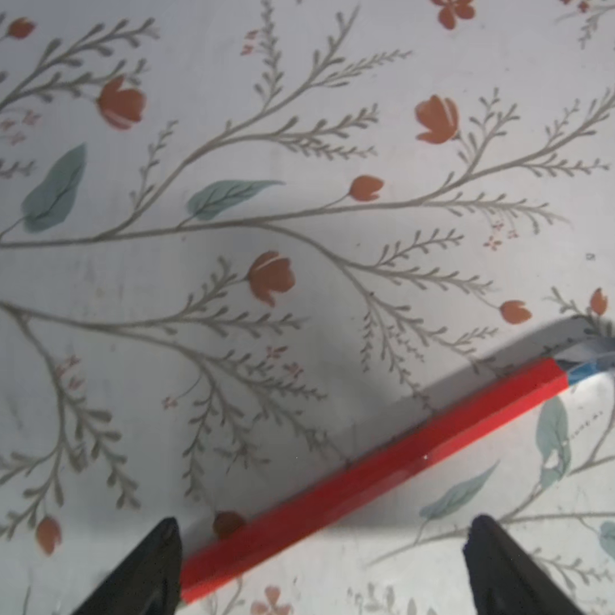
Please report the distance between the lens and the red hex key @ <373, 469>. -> ~0.114 metres
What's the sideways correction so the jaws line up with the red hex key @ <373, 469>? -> Right: 0.016 metres
